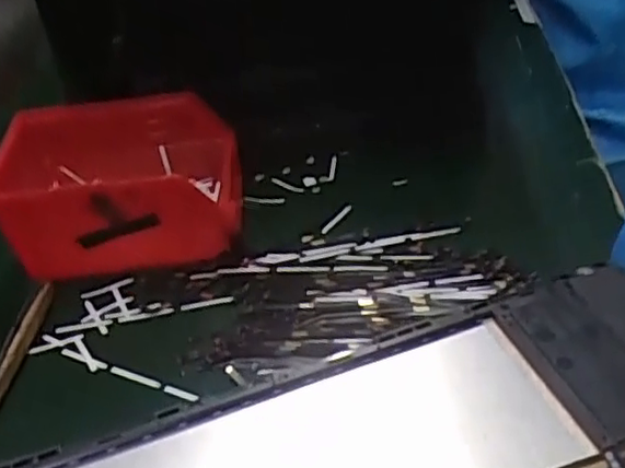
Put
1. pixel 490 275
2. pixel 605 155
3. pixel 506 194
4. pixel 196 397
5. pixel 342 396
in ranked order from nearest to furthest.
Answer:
pixel 342 396
pixel 196 397
pixel 490 275
pixel 506 194
pixel 605 155

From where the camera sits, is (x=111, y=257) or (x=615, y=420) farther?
(x=111, y=257)

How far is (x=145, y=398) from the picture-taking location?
0.385 metres

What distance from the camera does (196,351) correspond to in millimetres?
400

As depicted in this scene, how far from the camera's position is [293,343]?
0.396m

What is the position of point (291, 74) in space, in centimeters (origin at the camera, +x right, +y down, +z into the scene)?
(-1.7, -13.2, 59.7)

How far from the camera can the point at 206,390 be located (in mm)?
377

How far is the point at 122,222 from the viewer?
441mm

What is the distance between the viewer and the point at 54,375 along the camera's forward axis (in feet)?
1.338

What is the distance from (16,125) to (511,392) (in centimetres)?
42.6

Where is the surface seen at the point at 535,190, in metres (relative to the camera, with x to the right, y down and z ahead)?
(0.229, -0.044, 0.724)

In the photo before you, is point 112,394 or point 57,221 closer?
point 112,394

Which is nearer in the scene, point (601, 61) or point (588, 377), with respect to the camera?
point (588, 377)

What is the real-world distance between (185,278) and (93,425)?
108 millimetres

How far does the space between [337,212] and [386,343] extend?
11.37 inches

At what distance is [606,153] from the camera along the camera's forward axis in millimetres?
923

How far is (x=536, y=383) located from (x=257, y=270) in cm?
28.3

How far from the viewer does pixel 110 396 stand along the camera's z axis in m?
0.391

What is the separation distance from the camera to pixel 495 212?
73.6cm

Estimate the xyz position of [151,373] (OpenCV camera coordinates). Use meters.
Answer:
(-0.087, 0.075, 0.392)

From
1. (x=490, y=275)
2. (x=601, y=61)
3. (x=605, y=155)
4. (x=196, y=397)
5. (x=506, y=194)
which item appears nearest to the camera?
(x=196, y=397)

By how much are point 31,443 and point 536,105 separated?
51.9 centimetres

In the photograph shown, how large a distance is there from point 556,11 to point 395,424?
2.429ft
